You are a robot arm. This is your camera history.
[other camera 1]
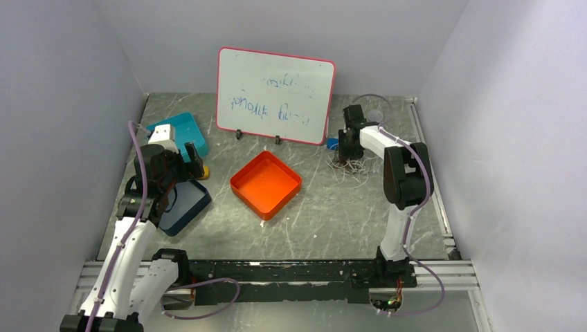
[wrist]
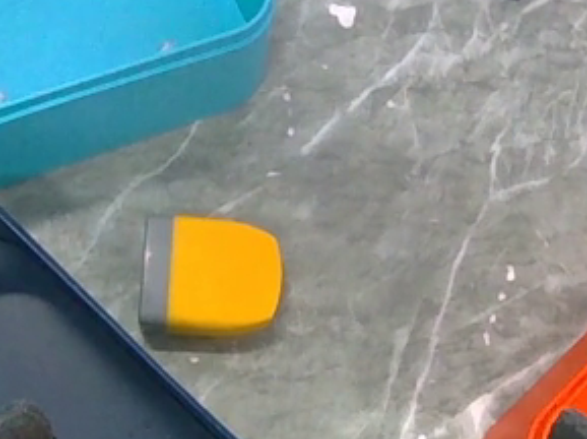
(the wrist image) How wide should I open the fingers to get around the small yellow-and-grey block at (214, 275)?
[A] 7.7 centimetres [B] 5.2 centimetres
B
